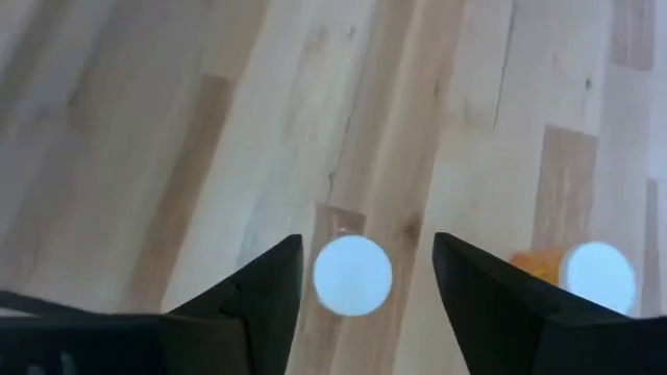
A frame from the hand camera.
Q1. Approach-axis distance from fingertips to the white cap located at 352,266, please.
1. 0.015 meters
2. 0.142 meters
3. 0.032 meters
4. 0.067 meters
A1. 4. 0.067 meters

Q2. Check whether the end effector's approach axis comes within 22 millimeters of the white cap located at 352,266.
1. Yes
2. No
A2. 2. No

